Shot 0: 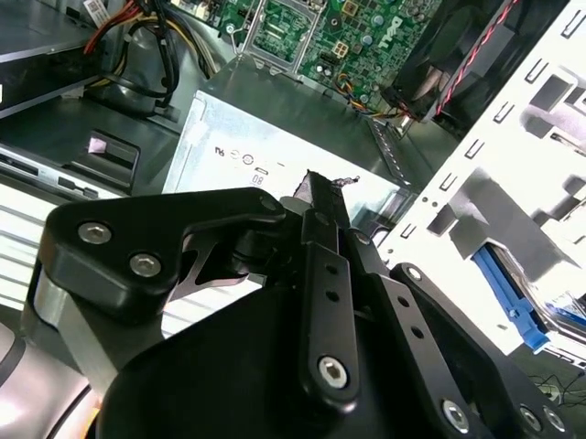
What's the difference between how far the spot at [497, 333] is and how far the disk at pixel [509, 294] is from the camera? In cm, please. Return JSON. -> {"estimate_cm": 18.5}
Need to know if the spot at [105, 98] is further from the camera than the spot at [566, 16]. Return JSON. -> {"estimate": true}
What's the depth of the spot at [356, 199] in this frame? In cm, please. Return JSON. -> {"estimate_cm": 22.6}
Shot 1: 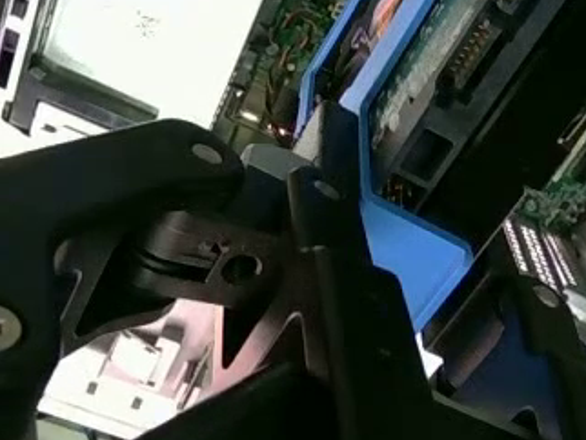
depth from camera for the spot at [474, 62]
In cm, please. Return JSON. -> {"estimate_cm": 12.5}
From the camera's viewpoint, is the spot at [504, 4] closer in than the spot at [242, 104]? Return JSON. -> {"estimate": true}
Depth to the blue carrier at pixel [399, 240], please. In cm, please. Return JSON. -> {"estimate_cm": 13.0}
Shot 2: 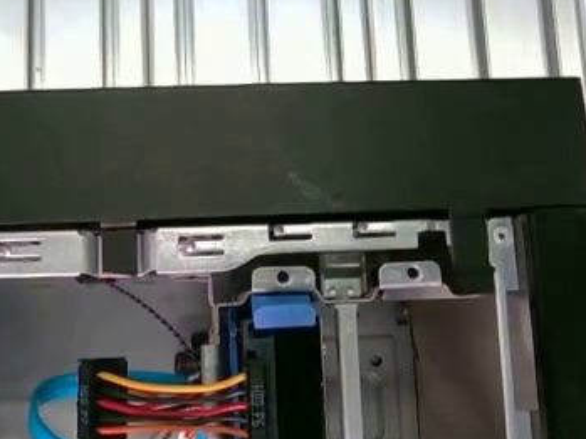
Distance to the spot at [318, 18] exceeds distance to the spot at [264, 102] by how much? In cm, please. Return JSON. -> {"estimate_cm": 19.3}
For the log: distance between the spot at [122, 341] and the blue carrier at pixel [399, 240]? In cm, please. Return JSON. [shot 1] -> {"estimate_cm": 47.7}
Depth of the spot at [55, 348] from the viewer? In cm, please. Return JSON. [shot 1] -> {"estimate_cm": 7.2}
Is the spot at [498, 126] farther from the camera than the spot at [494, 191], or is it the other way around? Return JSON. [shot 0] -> {"estimate": "spot at [494, 191]"}
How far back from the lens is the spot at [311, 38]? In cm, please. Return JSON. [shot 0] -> {"estimate_cm": 30.4}
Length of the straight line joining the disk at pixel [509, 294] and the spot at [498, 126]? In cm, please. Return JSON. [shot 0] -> {"estimate_cm": 20.7}
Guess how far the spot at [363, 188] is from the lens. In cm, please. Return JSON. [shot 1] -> {"estimate_cm": 13.0}
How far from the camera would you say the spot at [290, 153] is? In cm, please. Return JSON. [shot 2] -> {"estimate_cm": 17.2}
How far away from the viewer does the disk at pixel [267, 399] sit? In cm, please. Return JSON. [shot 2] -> {"estimate_cm": 17.8}
